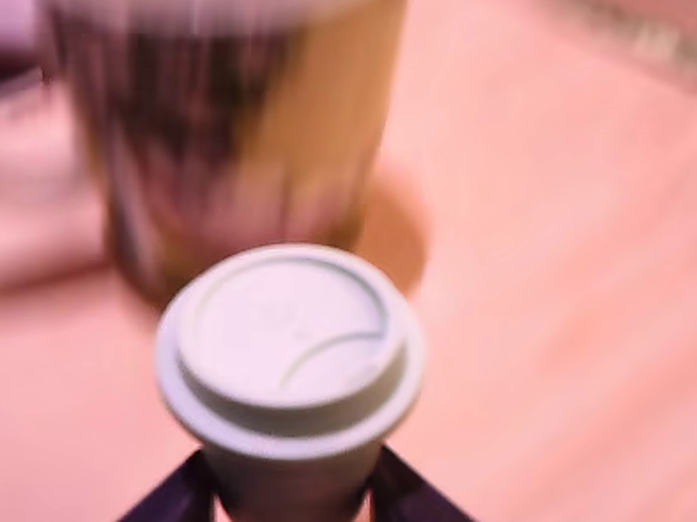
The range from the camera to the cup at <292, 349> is 10.2 cm.
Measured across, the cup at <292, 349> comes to 3.3 cm.
